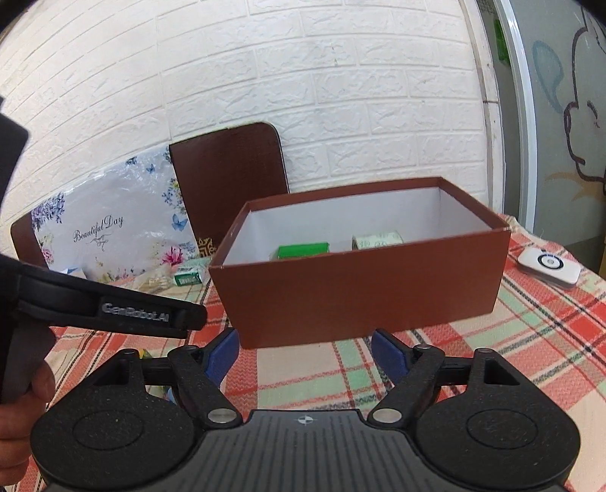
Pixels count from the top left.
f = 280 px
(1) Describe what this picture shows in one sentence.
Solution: A black gripper with blue-tipped fingers faces an open brown box with small items inside, set on a plaid cloth in front of a white brick-patterned wall.
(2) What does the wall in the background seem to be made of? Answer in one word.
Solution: Brick
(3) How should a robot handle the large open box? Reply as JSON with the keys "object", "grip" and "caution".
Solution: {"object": "large open box", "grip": "hold it by opposite side walls and lift evenly", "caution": "keep it level so the items inside do not slide or spill"}
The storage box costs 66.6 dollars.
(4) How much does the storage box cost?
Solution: The storage box costs 66.6 dollars.
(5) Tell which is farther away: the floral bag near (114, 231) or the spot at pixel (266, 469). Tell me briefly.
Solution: The floral bag near (114, 231), I'd say.
